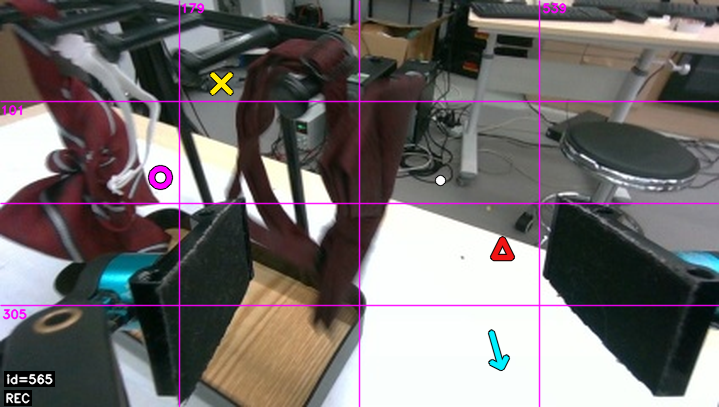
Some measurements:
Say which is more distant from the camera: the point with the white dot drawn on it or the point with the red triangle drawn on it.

The point with the white dot drawn on it

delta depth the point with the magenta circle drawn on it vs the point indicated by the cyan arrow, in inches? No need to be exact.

About 6 inches

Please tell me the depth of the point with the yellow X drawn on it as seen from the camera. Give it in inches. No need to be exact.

About 100 inches

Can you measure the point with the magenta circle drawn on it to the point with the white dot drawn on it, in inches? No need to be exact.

About 51 inches

